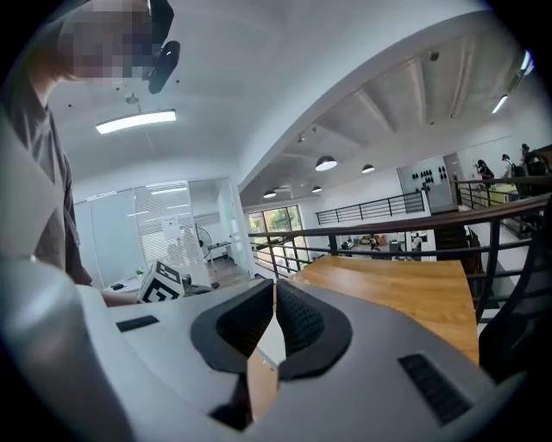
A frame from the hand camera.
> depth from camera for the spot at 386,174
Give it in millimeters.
4902 millimeters
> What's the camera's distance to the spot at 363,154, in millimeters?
5224 millimeters
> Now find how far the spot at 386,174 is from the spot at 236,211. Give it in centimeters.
670.6 centimeters
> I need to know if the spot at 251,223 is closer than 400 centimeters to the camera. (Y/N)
N
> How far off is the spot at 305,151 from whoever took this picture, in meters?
4.575 meters
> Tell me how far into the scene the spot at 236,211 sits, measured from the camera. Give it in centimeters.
274.0 centimeters
